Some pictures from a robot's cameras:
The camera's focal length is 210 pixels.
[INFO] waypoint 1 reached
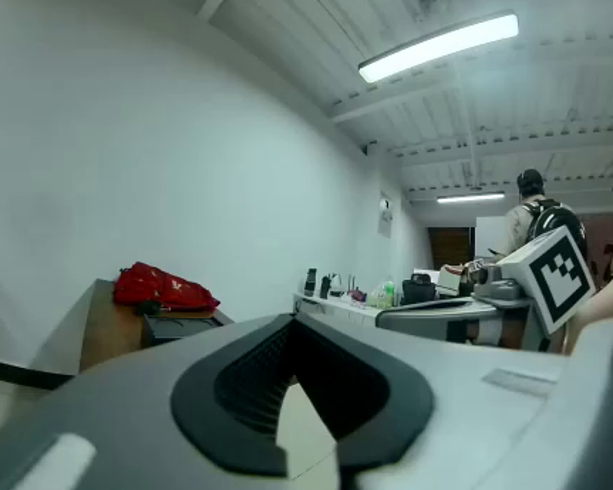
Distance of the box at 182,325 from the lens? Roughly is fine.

Approximately 58 centimeters.

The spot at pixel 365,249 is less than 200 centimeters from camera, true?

No.

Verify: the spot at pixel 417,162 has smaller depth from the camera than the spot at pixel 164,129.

No.

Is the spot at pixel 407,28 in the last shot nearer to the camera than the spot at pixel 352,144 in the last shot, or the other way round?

The spot at pixel 407,28 in the last shot.

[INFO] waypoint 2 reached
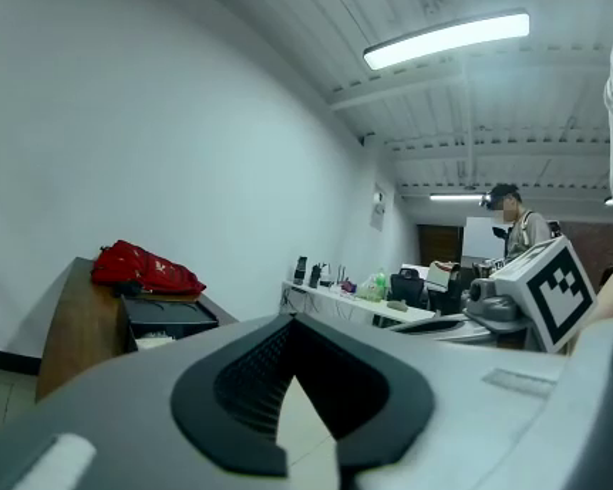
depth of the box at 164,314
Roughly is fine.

Approximately 48 centimeters.

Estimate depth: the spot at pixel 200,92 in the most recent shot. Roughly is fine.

Approximately 105 centimeters.

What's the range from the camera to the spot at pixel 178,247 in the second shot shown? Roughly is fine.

Approximately 116 centimeters.

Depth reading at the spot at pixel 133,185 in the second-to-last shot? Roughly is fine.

Approximately 93 centimeters.

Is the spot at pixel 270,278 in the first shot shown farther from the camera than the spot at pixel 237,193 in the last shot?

Yes.

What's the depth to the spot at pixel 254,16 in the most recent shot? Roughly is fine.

Approximately 117 centimeters.

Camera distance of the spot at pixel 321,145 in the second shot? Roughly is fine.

Approximately 212 centimeters.

